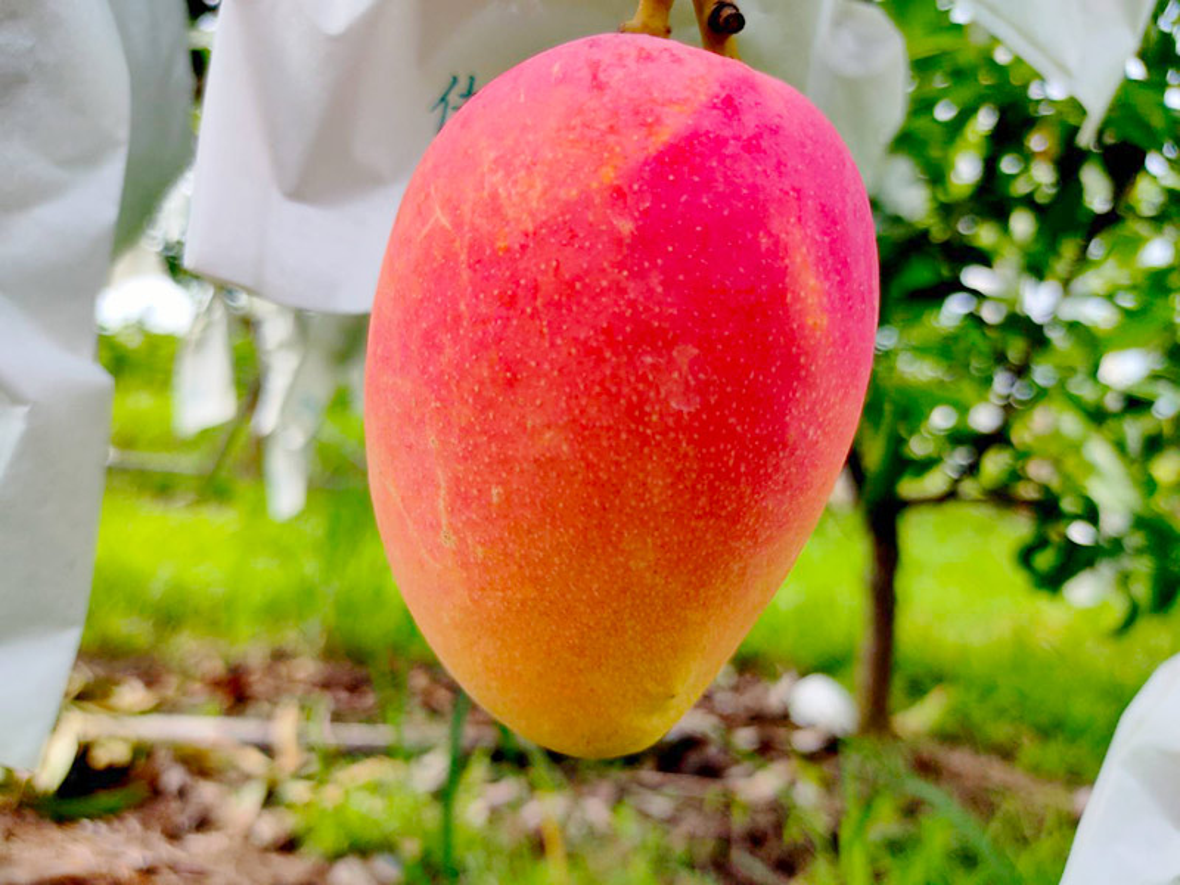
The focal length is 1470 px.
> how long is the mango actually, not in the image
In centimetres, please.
12.5
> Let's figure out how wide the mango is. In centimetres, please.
8.7
